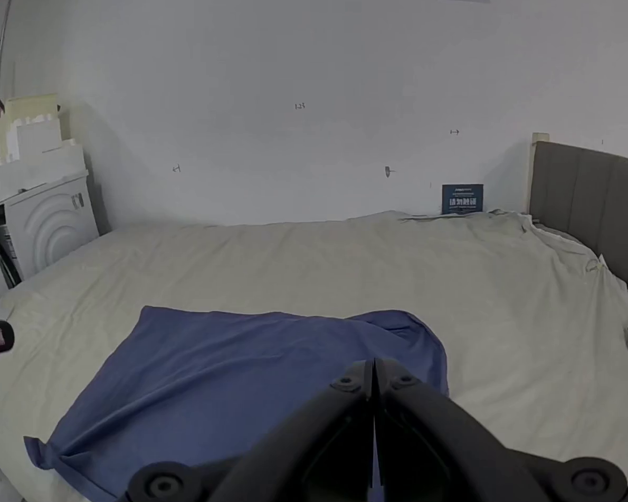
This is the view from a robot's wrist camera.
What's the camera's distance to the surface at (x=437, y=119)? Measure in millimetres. 1009mm
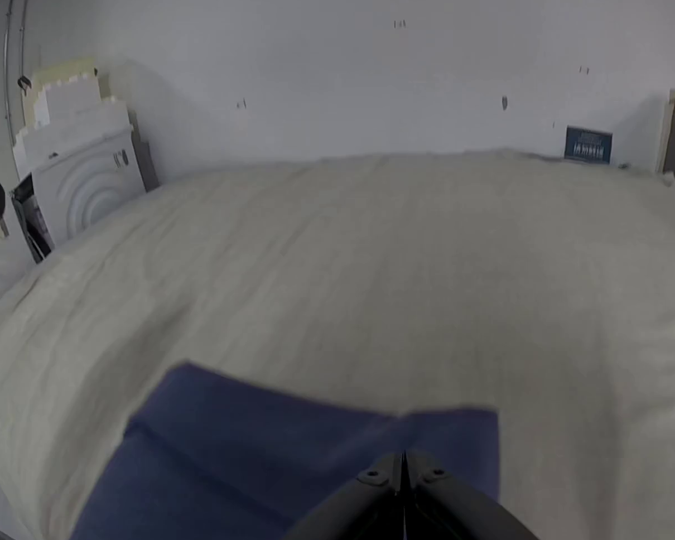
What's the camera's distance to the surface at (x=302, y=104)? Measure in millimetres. 1102mm
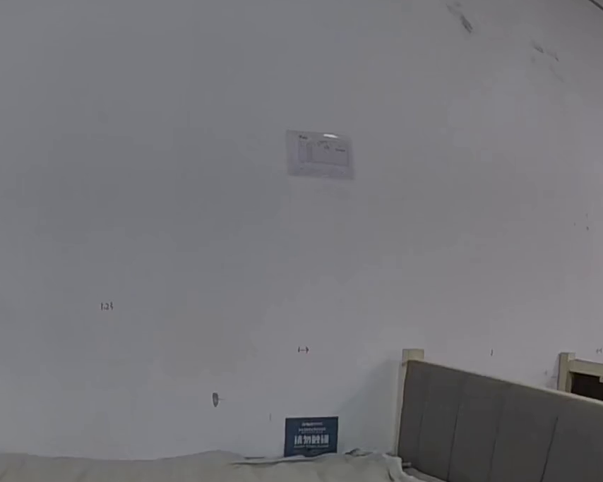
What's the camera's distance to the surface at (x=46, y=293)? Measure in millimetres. 1057mm
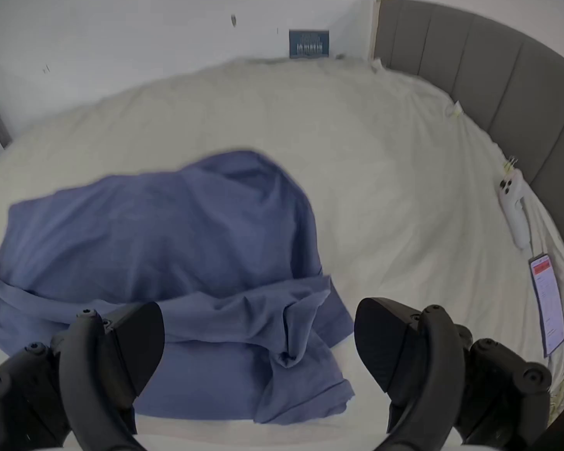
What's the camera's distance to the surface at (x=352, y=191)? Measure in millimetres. 278mm
